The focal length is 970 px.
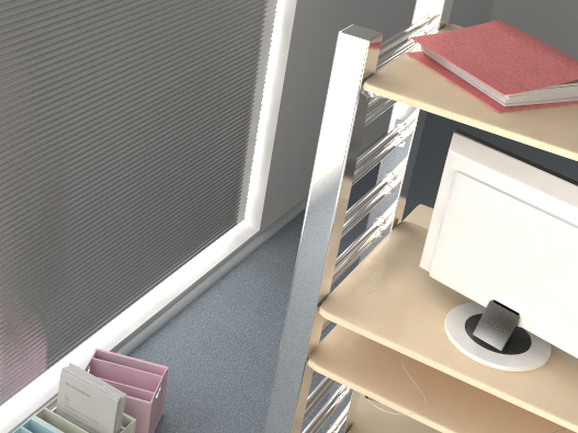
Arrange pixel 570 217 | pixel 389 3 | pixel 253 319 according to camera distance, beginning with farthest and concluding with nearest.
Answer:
1. pixel 389 3
2. pixel 253 319
3. pixel 570 217

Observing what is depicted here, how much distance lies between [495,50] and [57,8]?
1140 millimetres

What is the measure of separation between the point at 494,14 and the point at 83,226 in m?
4.28

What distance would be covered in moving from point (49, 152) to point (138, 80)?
0.43m

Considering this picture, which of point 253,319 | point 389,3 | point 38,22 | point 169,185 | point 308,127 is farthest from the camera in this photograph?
point 389,3

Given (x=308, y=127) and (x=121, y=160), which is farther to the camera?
(x=308, y=127)

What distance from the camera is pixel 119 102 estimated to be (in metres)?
2.97

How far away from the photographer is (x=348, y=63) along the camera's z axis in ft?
6.73

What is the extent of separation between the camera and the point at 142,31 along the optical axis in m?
2.94

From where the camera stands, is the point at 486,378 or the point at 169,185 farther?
the point at 169,185

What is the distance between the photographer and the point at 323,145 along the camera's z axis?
7.10 feet

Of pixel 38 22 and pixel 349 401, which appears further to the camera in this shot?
pixel 349 401

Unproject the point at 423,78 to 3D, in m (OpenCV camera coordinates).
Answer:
(0.29, -0.30, 2.12)

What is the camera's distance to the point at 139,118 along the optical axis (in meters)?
3.12

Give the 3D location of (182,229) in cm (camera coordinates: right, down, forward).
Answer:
(-41, 5, 371)

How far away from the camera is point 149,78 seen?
309 cm

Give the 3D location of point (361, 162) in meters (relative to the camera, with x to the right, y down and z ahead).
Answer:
(0.17, -0.13, 2.35)

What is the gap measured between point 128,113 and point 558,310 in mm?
1468

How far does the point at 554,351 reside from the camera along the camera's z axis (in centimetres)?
235

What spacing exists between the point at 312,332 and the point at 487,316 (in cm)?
41

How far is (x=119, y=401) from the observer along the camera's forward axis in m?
2.81

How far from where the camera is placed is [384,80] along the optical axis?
2.08 m

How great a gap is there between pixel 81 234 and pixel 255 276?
1.10 m
